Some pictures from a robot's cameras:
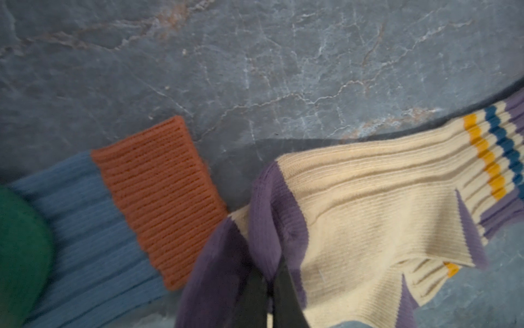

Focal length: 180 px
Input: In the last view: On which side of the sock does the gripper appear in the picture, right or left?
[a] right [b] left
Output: a
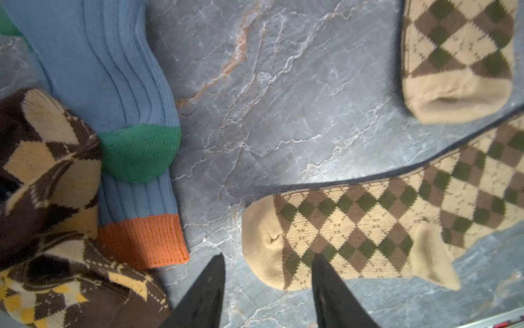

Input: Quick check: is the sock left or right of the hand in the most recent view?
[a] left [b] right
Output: b
